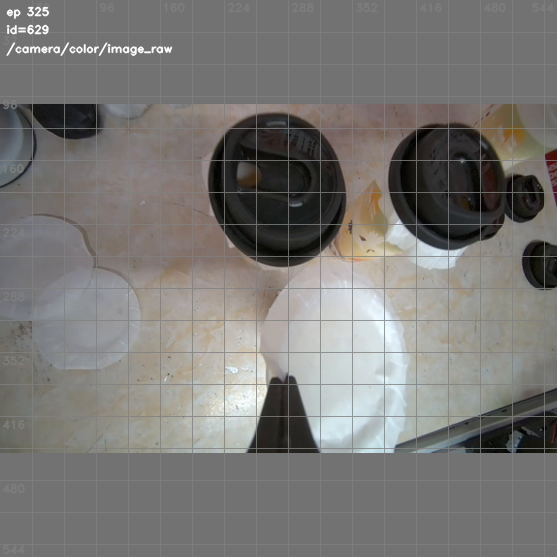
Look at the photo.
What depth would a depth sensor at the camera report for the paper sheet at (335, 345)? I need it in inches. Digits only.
3.8
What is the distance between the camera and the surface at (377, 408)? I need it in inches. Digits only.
4.0
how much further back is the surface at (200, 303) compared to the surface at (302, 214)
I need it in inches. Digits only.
6.3
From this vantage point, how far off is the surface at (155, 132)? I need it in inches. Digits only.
11.1
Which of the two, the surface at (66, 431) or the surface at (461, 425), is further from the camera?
surface at (461, 425)
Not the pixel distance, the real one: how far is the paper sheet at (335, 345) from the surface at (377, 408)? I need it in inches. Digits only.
1.5
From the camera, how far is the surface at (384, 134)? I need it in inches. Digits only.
13.9
